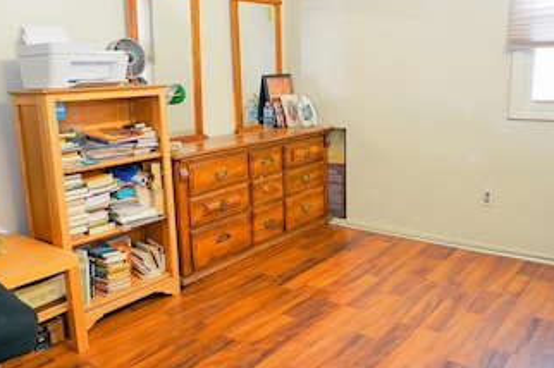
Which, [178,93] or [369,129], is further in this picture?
[369,129]

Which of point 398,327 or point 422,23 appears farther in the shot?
point 422,23

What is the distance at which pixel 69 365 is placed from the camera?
2.13m

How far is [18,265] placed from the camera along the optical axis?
2041mm

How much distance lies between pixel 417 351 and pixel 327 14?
2.54 metres

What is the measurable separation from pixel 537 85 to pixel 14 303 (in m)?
2.99

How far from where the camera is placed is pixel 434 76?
344 cm

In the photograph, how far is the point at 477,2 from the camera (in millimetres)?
3201

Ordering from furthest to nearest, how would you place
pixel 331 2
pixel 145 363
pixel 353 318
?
pixel 331 2
pixel 353 318
pixel 145 363

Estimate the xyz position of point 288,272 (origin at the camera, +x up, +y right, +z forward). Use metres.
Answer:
(-0.53, 0.06, 3.09)

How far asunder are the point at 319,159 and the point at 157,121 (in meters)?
1.49

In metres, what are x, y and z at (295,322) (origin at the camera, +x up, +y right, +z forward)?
(-0.67, 0.08, 2.50)

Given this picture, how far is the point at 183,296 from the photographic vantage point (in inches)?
110

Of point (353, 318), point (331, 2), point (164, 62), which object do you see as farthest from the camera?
point (331, 2)

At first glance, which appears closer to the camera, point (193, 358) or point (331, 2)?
point (193, 358)

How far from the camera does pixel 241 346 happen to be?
2281 millimetres

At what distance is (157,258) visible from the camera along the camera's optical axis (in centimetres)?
275

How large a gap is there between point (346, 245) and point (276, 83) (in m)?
1.32

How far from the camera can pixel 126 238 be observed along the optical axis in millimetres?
2682

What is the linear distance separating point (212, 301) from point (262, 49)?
202 centimetres

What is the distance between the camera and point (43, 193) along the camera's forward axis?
7.58ft

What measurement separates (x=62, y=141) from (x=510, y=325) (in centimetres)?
223

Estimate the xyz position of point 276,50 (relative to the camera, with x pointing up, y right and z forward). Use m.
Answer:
(1.03, -0.01, 3.99)
